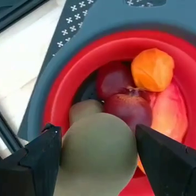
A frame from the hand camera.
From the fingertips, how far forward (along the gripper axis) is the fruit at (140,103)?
The fruit at (140,103): 51 millimeters.
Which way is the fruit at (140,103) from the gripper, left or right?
right
